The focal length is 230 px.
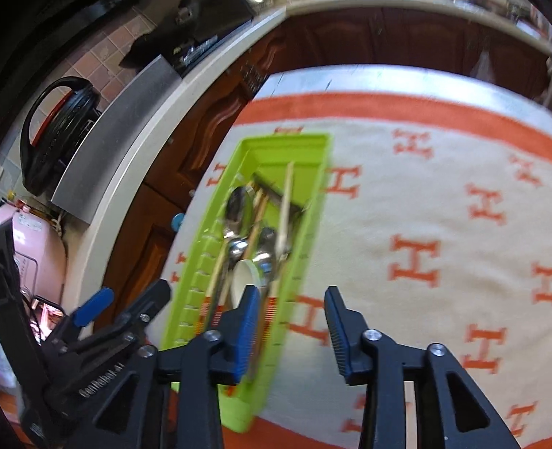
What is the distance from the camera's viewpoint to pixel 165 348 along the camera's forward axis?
189 millimetres

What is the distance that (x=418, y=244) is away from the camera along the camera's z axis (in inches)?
7.04

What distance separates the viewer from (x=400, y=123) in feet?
0.80

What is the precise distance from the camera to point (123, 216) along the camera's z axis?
0.30 meters

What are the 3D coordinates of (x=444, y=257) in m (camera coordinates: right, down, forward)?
(0.155, 0.028, 0.163)

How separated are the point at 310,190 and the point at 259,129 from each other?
161 mm

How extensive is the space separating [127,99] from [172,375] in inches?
17.21

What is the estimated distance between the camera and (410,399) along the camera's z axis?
0.12 meters

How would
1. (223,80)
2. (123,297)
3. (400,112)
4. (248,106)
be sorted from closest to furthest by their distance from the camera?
1. (400,112)
2. (123,297)
3. (248,106)
4. (223,80)

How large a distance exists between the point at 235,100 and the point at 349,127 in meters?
0.36

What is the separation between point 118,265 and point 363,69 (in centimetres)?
57.0

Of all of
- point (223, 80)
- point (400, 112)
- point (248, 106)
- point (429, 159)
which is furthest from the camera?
point (223, 80)

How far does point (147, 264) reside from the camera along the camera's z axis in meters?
0.37

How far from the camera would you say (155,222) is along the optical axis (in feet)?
1.23

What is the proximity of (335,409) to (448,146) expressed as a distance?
0.31m

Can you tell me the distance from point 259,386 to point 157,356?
0.12 meters

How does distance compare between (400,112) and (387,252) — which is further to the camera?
(400,112)

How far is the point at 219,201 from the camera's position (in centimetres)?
25.0

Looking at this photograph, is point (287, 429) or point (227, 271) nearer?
point (287, 429)

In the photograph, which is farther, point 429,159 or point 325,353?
point 429,159

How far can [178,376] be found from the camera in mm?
60

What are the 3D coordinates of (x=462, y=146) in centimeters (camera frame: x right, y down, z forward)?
(22.8, -10.3, 19.5)

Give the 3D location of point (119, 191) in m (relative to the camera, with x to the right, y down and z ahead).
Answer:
(-0.243, -0.054, 0.284)
